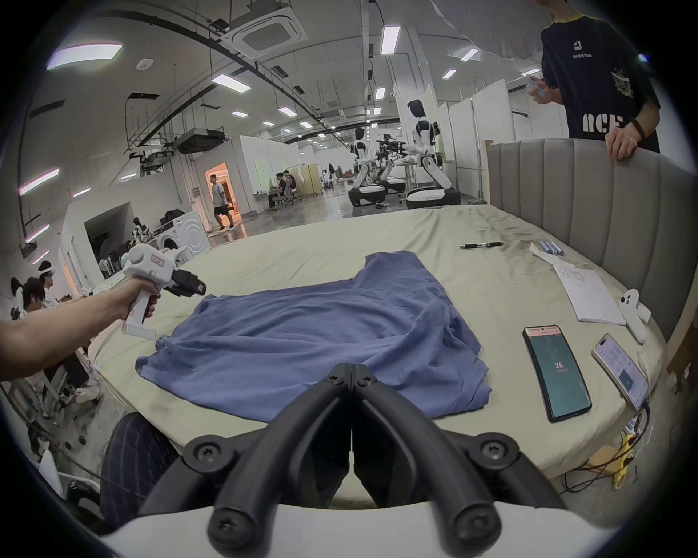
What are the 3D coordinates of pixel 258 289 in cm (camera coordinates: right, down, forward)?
(-25.5, 2.8, 54.8)

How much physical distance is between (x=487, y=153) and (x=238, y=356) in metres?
1.339

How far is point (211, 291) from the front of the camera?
0.598 meters

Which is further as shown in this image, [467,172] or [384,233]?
[467,172]

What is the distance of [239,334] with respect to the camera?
369 mm

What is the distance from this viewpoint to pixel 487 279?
0.388 m

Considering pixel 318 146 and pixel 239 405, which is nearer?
pixel 239 405

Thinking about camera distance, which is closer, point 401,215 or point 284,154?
point 401,215

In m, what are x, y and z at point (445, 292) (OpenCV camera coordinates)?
(0.193, 0.026, 0.382)

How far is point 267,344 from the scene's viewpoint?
320 mm

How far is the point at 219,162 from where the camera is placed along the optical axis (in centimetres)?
584.5

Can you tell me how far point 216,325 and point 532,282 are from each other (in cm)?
71.8

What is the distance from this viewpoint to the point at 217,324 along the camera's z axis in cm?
41.0

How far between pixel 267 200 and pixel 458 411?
25.837ft

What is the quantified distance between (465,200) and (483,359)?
3.685m

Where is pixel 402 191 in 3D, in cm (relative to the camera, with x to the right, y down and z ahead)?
(132.7, -216.6, 467.6)

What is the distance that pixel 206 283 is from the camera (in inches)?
26.73

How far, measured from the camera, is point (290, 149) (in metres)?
6.901

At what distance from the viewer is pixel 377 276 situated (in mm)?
467

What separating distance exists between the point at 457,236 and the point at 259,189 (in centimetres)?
777.8

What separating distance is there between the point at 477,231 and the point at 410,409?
0.737 metres

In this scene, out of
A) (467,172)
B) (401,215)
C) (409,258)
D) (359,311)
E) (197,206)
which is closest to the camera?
(359,311)

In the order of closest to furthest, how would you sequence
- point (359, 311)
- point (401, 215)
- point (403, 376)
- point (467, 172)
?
point (403, 376) < point (359, 311) < point (401, 215) < point (467, 172)
